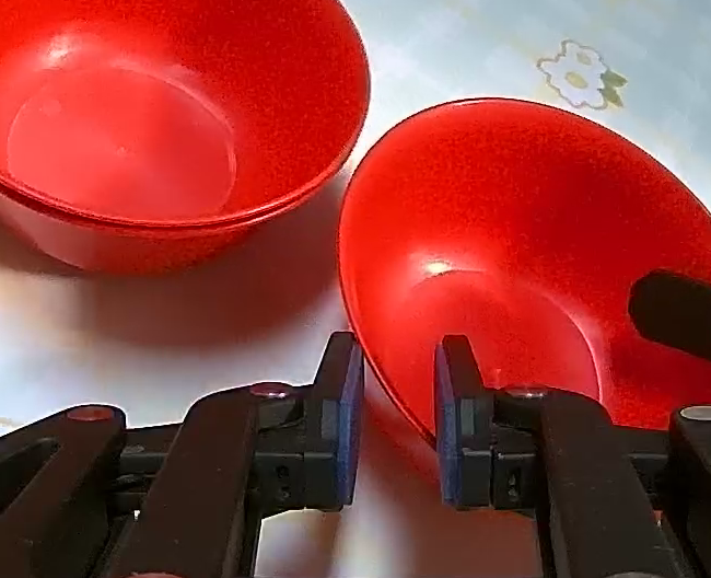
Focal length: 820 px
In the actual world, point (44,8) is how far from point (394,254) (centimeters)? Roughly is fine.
12 centimeters
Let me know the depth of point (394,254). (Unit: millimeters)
214 millimeters
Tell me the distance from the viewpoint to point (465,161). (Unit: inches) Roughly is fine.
8 inches
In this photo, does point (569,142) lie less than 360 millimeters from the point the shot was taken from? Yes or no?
yes
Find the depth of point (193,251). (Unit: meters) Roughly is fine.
0.18 meters
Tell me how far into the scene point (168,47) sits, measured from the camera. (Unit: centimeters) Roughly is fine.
23 centimeters
